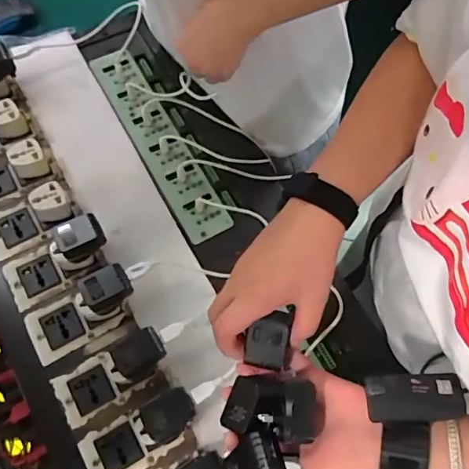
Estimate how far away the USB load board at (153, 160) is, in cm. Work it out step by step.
Edge pixels: (106, 55), (214, 235)
True size ≈ 28.4 cm
Apparent size = √((214 − 106)² + (235 − 55)²) = 210 px
Focal length ≈ 460 px
Depth = focal length × true size / apparent size = 460 × 28.4 / 210 = 62.2 cm
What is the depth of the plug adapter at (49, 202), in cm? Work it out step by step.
Edge pixels: (43, 183), (61, 221)
True size ≈ 5.1 cm
Apparent size = √((61 − 43)² + (221 − 183)²) = 42 px
Depth = focal length × true size / apparent size = 460 × 5.1 / 42 = 55.9 cm
